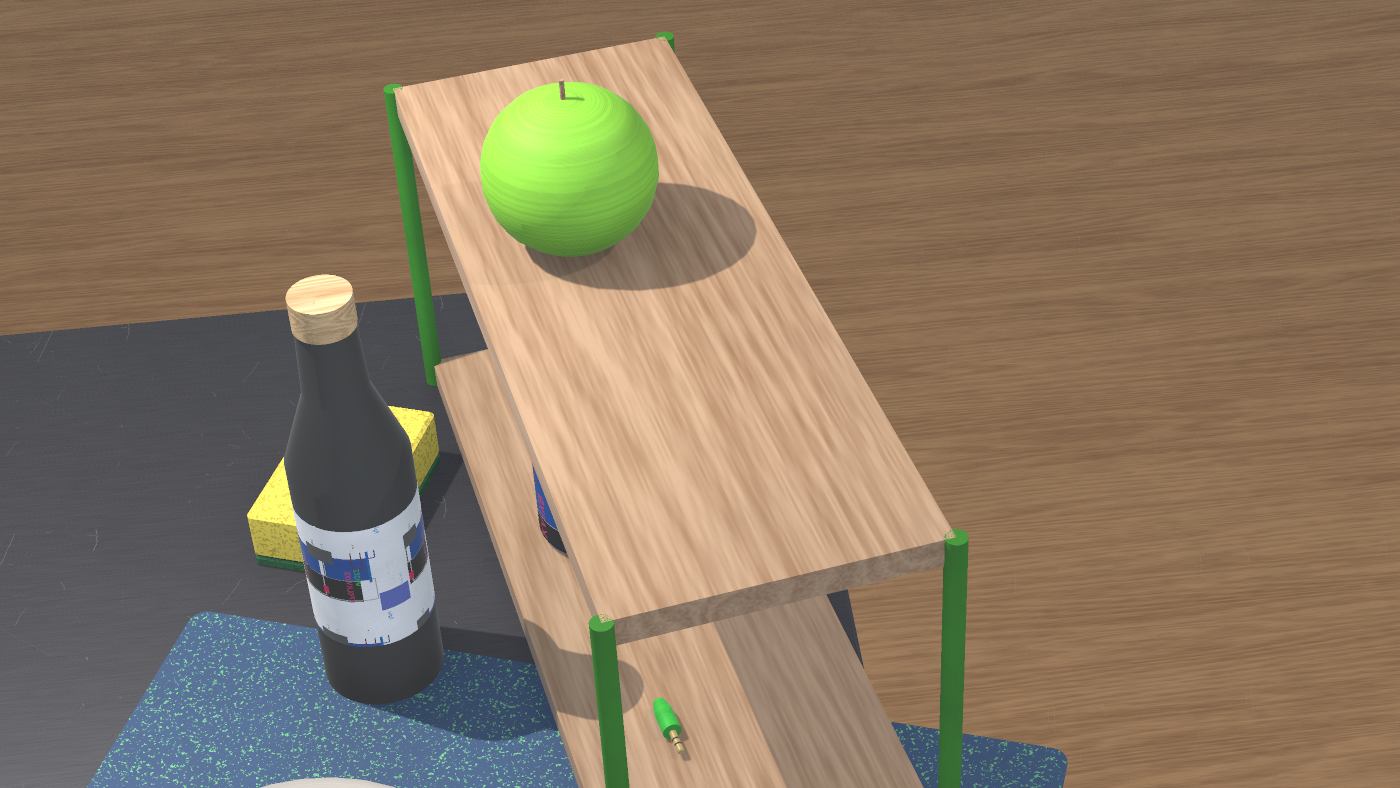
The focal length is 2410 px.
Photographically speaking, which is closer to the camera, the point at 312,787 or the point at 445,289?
the point at 312,787

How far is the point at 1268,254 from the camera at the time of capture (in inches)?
118.86

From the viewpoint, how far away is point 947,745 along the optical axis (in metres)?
1.054

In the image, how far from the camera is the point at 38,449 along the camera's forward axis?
1.370 metres

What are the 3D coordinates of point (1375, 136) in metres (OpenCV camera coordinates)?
(0.901, -0.343, 3.216)

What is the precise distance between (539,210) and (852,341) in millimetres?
1831

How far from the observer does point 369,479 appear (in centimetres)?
111.4

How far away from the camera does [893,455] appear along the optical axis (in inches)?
40.39

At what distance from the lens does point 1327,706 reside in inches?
95.09

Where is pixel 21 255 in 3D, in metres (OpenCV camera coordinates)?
(-0.884, -0.180, 3.143)

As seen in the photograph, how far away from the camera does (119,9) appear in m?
3.643

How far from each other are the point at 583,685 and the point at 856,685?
0.134 meters

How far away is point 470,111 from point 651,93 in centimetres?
9.5

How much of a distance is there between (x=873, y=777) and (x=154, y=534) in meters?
0.430

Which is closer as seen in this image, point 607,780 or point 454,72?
point 607,780

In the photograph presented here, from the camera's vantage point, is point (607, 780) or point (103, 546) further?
point (103, 546)

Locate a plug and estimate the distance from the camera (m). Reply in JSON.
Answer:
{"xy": [668, 722], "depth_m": 1.149}

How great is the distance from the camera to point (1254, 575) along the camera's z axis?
2.568 meters
